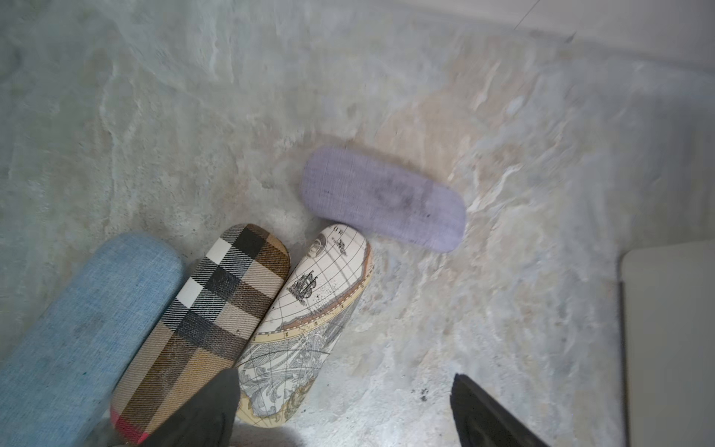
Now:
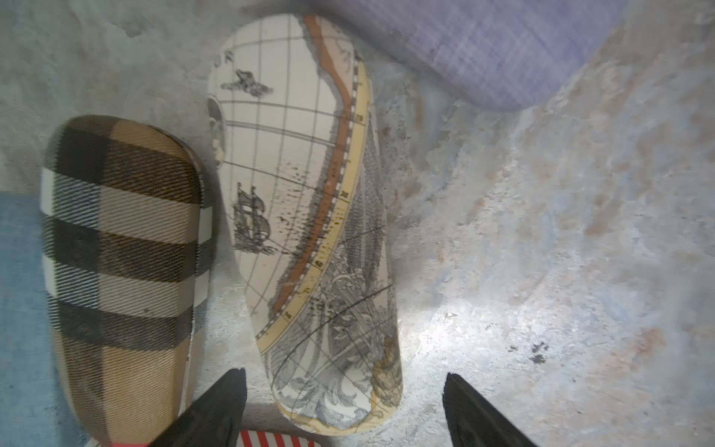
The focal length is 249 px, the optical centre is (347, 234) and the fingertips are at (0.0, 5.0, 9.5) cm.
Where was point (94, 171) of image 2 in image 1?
[253, 252]
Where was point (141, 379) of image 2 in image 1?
[206, 378]
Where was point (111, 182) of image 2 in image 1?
[259, 260]
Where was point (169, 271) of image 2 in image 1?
[260, 312]
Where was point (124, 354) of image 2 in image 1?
[208, 356]
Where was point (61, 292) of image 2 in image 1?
[195, 306]
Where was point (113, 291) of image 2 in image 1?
[227, 314]
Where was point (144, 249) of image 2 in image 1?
[256, 296]
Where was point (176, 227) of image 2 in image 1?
[275, 289]
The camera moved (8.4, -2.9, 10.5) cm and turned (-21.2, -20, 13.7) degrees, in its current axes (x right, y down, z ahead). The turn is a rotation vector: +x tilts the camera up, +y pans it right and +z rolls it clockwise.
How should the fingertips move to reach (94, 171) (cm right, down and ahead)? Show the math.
Same point in image 1: (253, 252)
Lens distortion: small
Corrected for the turn = (253, 252) rotated by (21.2, 20, -13.7) degrees = (338, 171)
Shift in x = 338 - 94 = 244 px
Pixels from centre = 338 - 347 = -9 px
Depth = (focal length * move right - pixels from centre * move ahead) / shift = (249 * 8.4 - (-9) * 10.5) / 244 = (2091.6 - (-94.5)) / 244 = 2186.1 / 244 = 9.0 cm
Right of the camera ≈ -9.2 cm
Down from the camera ≈ -2.1 cm
From the fingertips = (right, down, depth) - fingertips = (-9.2, -2.1, 9.0) - (0.0, 5.0, 9.5) = (-9.2, -7.1, -0.5) cm
Between the fingers? no
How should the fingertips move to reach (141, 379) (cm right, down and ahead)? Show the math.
Same point in image 1: (206, 378)
Lens distortion: small
Corrected for the turn = (206, 378) rotated by (21.2, 20, -13.7) degrees = (335, 278)
Shift in x = 335 - 141 = 194 px
Pixels from centre = 335 - 347 = -12 px
Depth = (focal length * move right - pixels from centre * move ahead) / shift = (249 * 8.4 - (-12) * 10.5) / 194 = (2091.6 - (-126)) / 194 = 2217.6 / 194 = 11.4 cm
Right of the camera ≈ -9.4 cm
Down from the camera ≈ 6.2 cm
From the fingertips = (right, down, depth) - fingertips = (-9.4, 6.2, 11.4) - (0.0, 5.0, 9.5) = (-9.4, 1.2, 1.9) cm
Between the fingers? no
